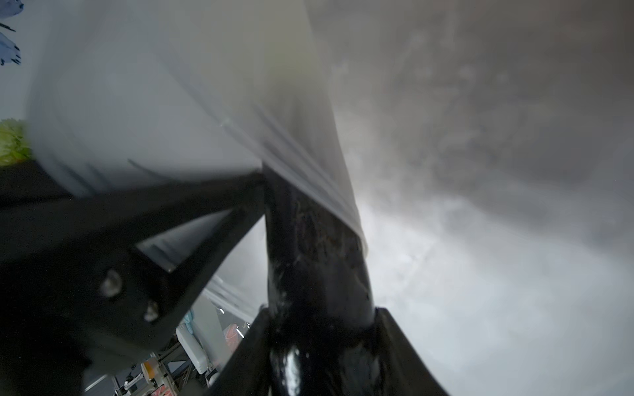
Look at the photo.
Prompt: Relative to the point at (x=555, y=21), how far back does the point at (x=510, y=379) sit? Reply in plain English.
Response: How much farther the point at (x=510, y=379) is than the point at (x=555, y=21) from the camera: 0.051 metres.

Prompt: Verify: the point at (x=397, y=164) has smaller depth from the camera than the point at (x=513, y=50). Yes or no?
Response: no

Prompt: Taking the point at (x=461, y=209) as the reference, how far behind it is the point at (x=411, y=250) in depth? Reply in plain English.
Response: The depth offset of the point at (x=411, y=250) relative to the point at (x=461, y=209) is 0.027 metres.

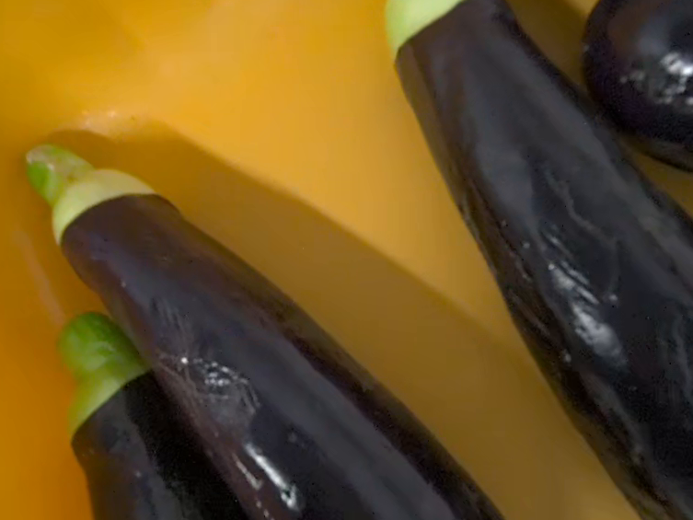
Prompt: Verify: the eggplants at (x=650, y=323) has smaller depth from the camera than the point at (x=549, y=32). Yes or no?
Response: yes

Prompt: Taking the point at (x=519, y=241) as the reference, how far behind it is the point at (x=547, y=460) in depth? Reply in plain English.
Response: The depth offset of the point at (x=547, y=460) relative to the point at (x=519, y=241) is 0.025 metres.

